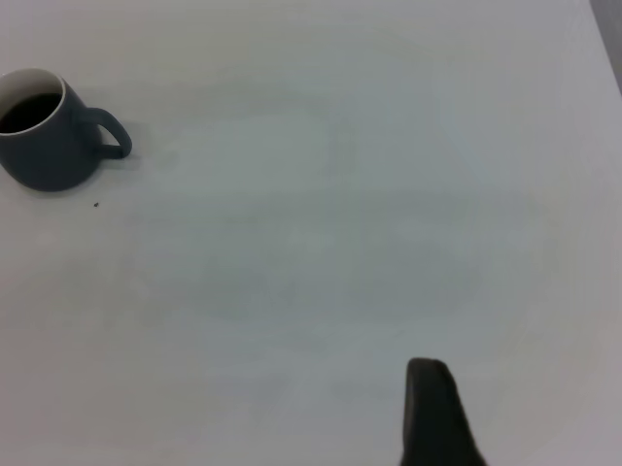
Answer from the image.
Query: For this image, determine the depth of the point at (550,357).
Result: About 0.471 meters.
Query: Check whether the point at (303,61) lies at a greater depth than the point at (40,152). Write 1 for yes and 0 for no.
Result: 1
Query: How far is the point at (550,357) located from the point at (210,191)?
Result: About 0.332 meters.
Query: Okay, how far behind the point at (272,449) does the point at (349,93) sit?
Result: About 0.177 meters.
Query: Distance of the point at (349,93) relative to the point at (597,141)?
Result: About 0.247 meters.
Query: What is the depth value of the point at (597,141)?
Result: About 0.577 meters.
